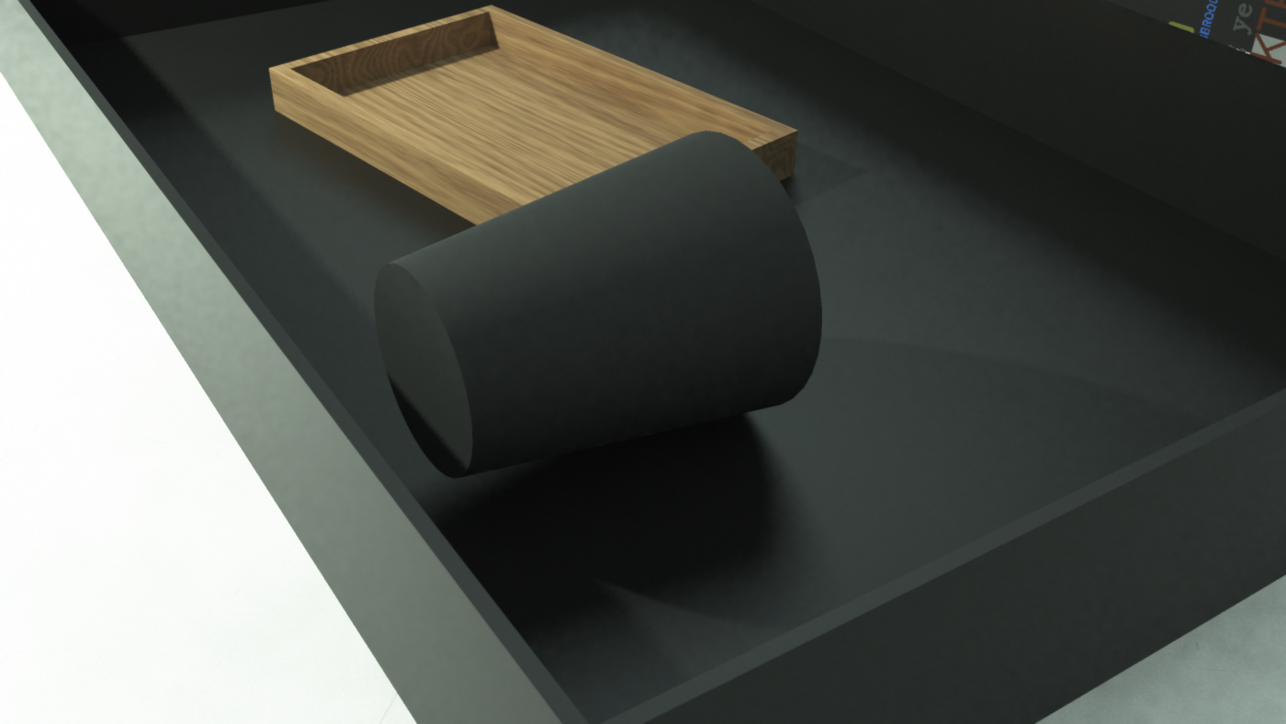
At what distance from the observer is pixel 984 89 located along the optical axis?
2.125ft

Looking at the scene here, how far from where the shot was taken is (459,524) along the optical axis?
395 mm

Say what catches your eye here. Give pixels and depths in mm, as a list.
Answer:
- tray (502, 110): 639 mm

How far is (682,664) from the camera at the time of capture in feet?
1.150

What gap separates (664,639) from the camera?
358mm

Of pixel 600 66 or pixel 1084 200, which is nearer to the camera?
pixel 1084 200

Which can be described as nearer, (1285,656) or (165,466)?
(1285,656)

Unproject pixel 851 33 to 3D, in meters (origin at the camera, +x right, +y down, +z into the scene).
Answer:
(0.113, -0.177, 0.717)

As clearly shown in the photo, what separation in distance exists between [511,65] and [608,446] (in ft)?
1.050

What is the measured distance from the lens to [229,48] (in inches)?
27.85

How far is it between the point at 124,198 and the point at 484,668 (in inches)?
11.08

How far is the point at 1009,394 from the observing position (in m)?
0.455

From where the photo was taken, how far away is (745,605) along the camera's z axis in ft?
1.211

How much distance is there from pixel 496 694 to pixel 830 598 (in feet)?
0.428

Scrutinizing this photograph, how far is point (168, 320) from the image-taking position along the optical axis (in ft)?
1.550

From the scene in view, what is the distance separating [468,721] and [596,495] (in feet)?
0.397

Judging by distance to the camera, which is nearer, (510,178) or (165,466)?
(165,466)

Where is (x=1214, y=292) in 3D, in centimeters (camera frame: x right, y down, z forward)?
(22.1, -2.7, 51.4)
